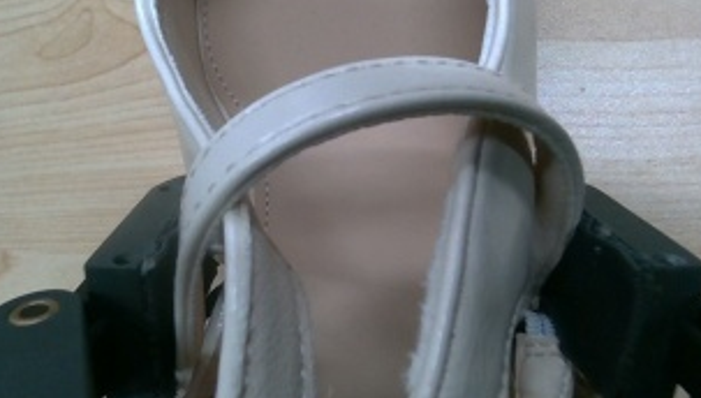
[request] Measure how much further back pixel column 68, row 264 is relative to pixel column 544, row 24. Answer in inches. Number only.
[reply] 0.9
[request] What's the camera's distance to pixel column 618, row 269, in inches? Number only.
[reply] 2.8
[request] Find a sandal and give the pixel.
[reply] column 345, row 283
